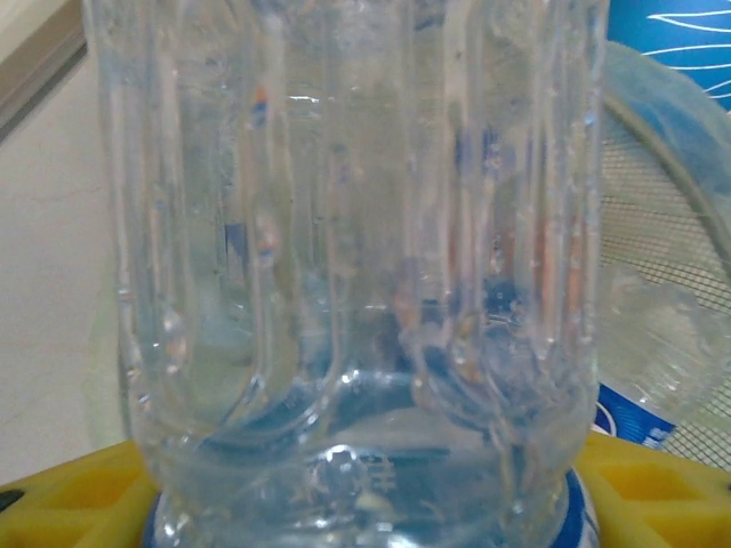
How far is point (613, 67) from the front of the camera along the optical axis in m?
0.215

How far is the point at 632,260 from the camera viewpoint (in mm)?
248

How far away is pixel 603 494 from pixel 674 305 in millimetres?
208

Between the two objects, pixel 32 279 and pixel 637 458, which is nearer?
pixel 637 458

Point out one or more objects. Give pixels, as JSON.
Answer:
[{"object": "clear bottle", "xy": [343, 285]}]

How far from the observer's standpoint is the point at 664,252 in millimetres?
241

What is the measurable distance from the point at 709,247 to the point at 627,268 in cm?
3.8

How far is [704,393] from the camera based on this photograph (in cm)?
20.7

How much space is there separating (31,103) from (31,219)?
11.5 cm

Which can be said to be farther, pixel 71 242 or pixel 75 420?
pixel 71 242

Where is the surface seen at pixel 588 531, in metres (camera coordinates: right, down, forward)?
(0.032, 0.037, 0.064)

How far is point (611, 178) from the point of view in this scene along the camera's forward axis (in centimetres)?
24.3

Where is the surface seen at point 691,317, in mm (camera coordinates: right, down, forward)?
(163, 22, 223)

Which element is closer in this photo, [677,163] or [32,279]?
[677,163]

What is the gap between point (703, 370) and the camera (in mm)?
211

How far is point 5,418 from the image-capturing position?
0.328 meters

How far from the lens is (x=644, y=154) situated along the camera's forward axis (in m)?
0.230
